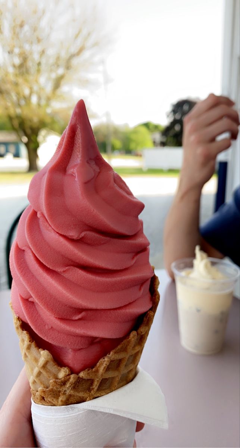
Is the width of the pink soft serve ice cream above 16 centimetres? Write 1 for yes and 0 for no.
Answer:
0
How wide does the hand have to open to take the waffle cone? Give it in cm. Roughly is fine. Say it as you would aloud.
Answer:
seven centimetres
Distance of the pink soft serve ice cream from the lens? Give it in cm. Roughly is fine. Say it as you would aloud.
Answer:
twenty-six centimetres
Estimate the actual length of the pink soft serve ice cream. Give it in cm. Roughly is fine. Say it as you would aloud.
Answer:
sixteen centimetres
